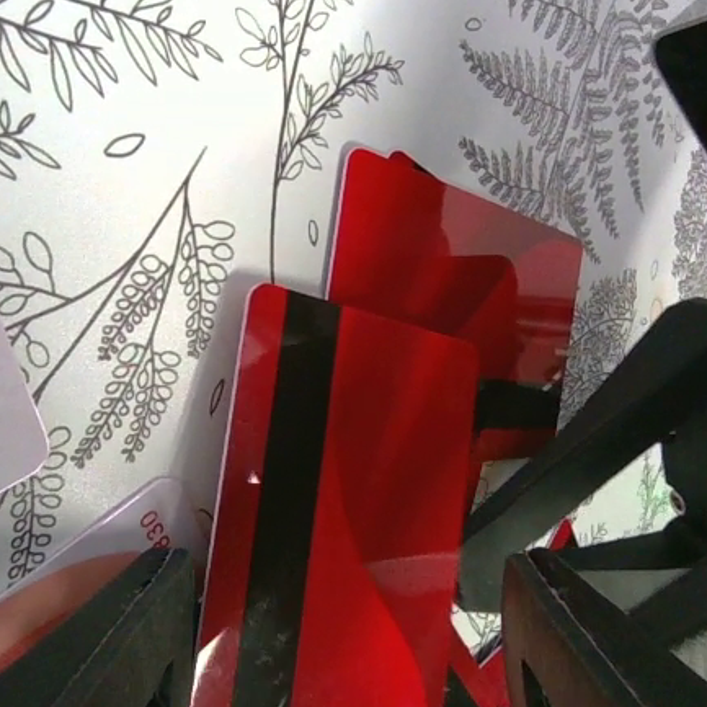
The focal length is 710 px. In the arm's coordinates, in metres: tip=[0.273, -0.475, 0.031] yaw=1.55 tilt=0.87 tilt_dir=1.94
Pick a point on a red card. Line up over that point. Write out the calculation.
Red card: pixel (324, 644)
Where the gripper would land: (272, 550)
Gap right in the image ≈ 0.010 m
Gap up in the image ≈ -0.020 m
Image right, in the arm's axes = (cos(yaw), sin(yaw)) = (cos(1.55), sin(1.55)) = (0.021, 1.000)
Image up, in the arm's axes = (-sin(yaw), cos(yaw)) = (-1.000, 0.021)
Move = gap right × image right + gap up × image up = 0.010 × (0.021, 1.000) + (-0.020) × (-1.000, 0.021) = (0.020, 0.010) m
Target = tip + move = (0.273, -0.475) + (0.020, 0.010) = (0.293, -0.465) m
Length of the move = √(0.020² + 0.010²) = 0.022 m
Lined up before the move (within 0.02 m)? 0.022 ≥ 0.02, so no
